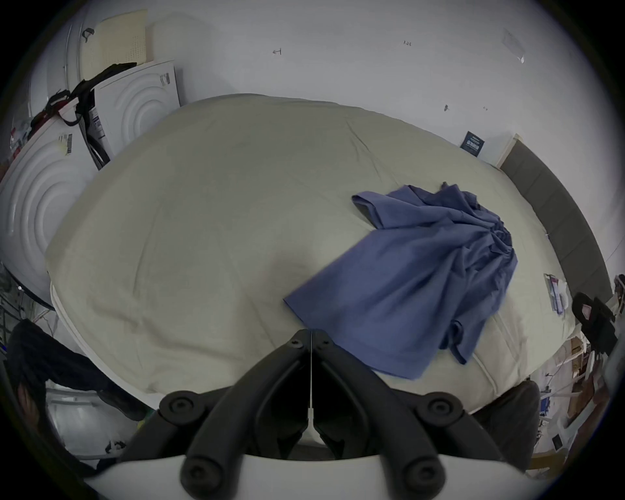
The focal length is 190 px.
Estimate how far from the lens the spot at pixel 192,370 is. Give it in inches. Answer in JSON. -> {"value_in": 5.5}
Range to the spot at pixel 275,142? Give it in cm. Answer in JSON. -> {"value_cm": 37.3}
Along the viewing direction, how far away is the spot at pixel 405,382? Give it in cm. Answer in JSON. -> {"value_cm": 15.7}
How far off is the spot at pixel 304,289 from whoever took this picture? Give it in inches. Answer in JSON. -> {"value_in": 7.9}
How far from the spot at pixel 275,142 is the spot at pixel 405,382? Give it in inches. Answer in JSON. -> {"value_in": 19.3}
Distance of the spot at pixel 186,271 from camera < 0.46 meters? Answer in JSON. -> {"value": true}
